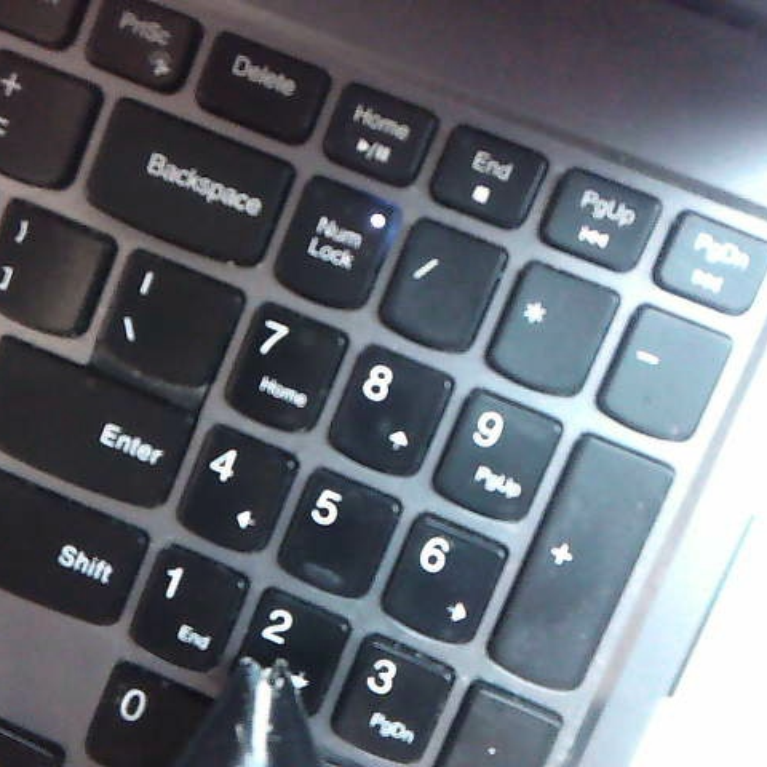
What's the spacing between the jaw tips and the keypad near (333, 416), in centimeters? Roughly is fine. Roughly 3cm.
